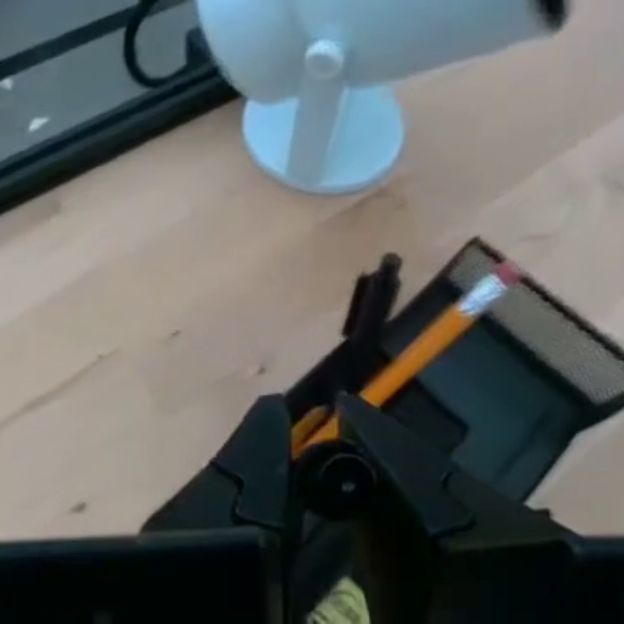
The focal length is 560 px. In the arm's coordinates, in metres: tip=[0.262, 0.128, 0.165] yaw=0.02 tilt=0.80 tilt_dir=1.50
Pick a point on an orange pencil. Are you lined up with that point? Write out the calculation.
Orange pencil: pixel (460, 314)
Going straight down, the gripper lands at: (253, 518)
Error right in the picture: about 0.055 m
Error up in the picture: about 0.046 m
Picture right, in the arm's axes = (cos(yaw), sin(yaw)) = (cos(0.02), sin(0.02)) = (1.000, 0.020)
Picture up, in the arm's axes = (-sin(yaw), cos(yaw)) = (-0.020, 1.000)
Move = error right * picture right + error up * picture up = 0.055 * (1.000, 0.020) + 0.046 * (-0.020, 1.000) = (0.054, 0.047) m
Goal = tip + move = (0.262, 0.128) + (0.054, 0.047) = (0.316, 0.175) m
Length of the move = sqrt(0.054^2 + 0.047^2) = 0.072 m
Lined up (within 0.02 m)? 0.072 >= 0.02, so no
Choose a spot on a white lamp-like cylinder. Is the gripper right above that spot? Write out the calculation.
White lamp-like cylinder: pixel (311, 54)
Going straight down, the gripper lands at: (253, 518)
Error right in the picture: about 0.017 m
Error up in the picture: about 0.176 m
Picture right, in the arm's axes = (cos(yaw), sin(yaw)) = (cos(0.02), sin(0.02)) = (1.000, 0.020)
Picture up, in the arm's axes = (-sin(yaw), cos(yaw)) = (-0.020, 1.000)
Move = error right * picture right + error up * picture up = 0.017 * (1.000, 0.020) + 0.176 * (-0.020, 1.000) = (0.013, 0.176) m
Goal = tip + move = (0.262, 0.128) + (0.013, 0.176) = (0.275, 0.304) m
Length of the move = sqrt(0.013^2 + 0.176^2) = 0.176 m
Lined up (within 0.02 m)? 0.176 >= 0.02, so no
